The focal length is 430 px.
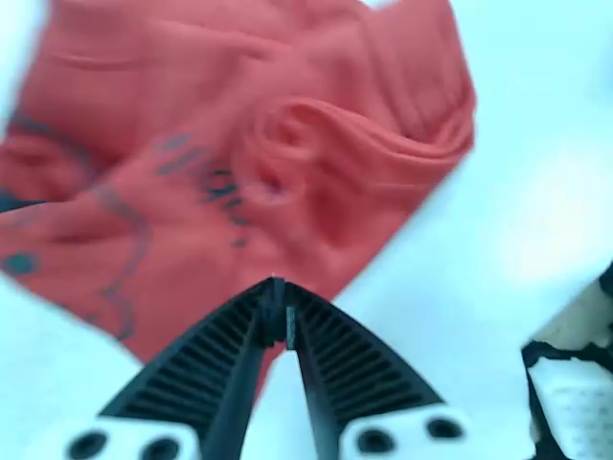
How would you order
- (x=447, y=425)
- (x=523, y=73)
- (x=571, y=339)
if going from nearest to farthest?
1. (x=447, y=425)
2. (x=523, y=73)
3. (x=571, y=339)

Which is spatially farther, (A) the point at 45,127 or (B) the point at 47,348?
(B) the point at 47,348

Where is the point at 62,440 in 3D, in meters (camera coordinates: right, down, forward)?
(-0.040, 0.035, 0.071)

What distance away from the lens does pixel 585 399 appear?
0.653 feet

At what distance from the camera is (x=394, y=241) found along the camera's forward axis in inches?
7.37

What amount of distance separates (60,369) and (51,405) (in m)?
0.026

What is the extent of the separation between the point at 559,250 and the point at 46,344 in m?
0.241

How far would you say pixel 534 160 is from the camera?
0.565 feet

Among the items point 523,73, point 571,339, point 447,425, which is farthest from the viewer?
point 571,339

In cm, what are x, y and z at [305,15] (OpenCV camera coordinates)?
(-0.1, -7.5, 15.1)

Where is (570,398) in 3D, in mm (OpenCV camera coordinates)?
(122, 78, 200)

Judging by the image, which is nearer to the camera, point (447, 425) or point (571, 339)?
point (447, 425)

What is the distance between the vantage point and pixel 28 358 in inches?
8.40

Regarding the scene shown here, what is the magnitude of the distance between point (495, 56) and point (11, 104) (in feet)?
0.588

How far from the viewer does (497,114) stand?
6.49 inches

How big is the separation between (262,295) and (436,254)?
9.8cm

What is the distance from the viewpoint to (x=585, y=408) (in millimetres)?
201

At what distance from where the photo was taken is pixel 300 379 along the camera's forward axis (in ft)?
0.716

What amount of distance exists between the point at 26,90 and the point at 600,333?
0.266m

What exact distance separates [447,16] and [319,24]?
0.145ft

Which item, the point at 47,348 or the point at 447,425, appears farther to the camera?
the point at 47,348

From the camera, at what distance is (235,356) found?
0.098 m

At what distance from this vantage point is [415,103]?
0.511ft
